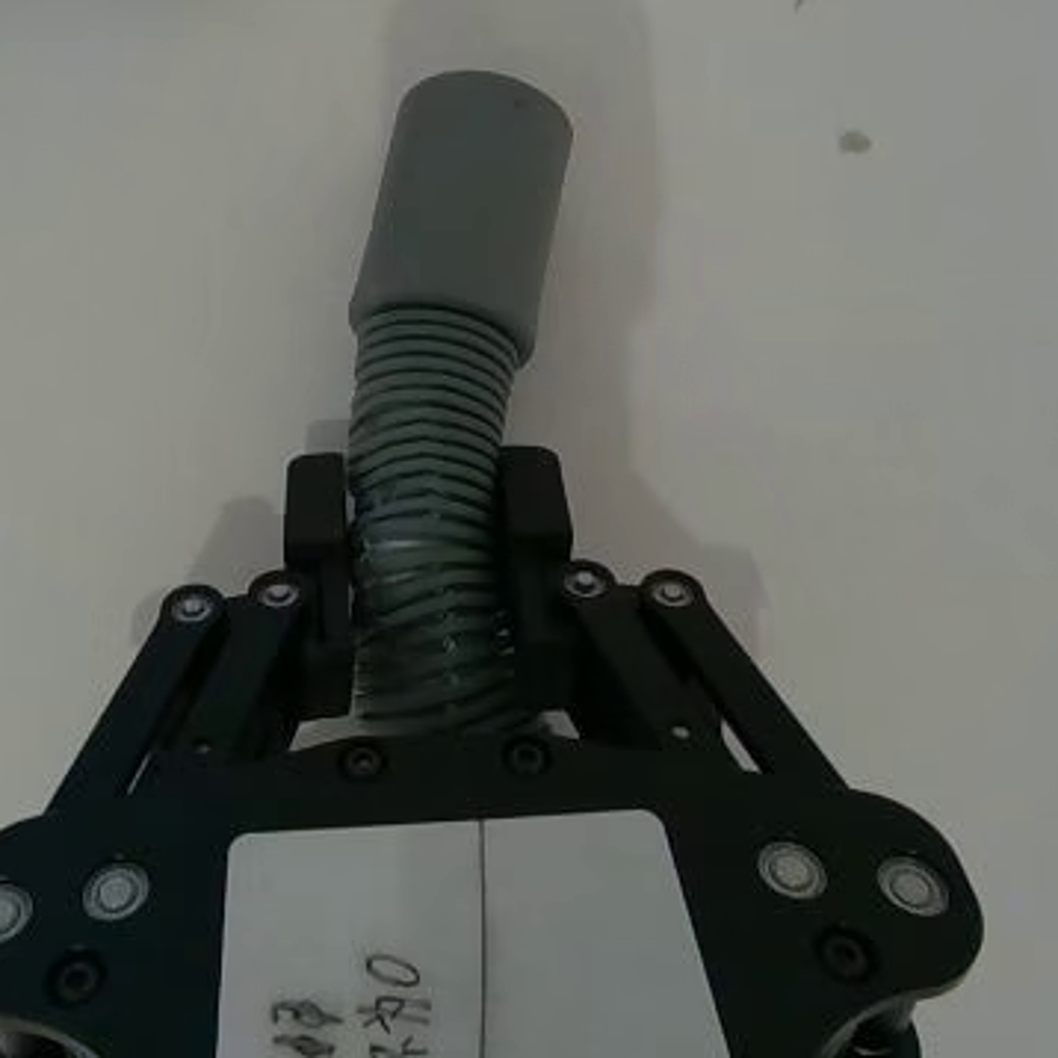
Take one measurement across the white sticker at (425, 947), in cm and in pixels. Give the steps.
Physical size ≈ 3.8 cm
Opposite edges: (226, 947), (695, 947)
Size in pixels = 695 - 226 = 469 px
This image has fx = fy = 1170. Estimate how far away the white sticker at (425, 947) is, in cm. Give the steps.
Distance = focal length × physical size / size in pixels = 1170 × 3.8 / 469 = 9.5 cm
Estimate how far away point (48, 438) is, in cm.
15.6
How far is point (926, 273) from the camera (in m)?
0.163
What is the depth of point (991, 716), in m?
0.145
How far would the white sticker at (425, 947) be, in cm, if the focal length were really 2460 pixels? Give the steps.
Distance = focal length × physical size / size in pixels = 2460 × 3.8 / 469 = 19.9 cm
